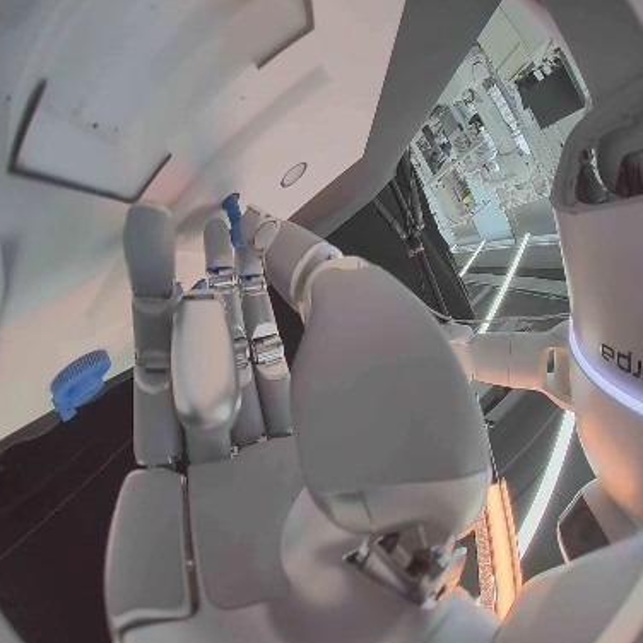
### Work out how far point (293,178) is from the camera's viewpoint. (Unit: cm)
16.3 centimeters

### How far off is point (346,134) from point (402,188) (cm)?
58.4 centimeters

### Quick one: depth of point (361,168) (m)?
0.285 meters

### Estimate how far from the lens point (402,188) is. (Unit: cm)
65.1 centimeters

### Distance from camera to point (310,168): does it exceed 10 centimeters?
yep

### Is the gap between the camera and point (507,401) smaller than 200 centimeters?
nope

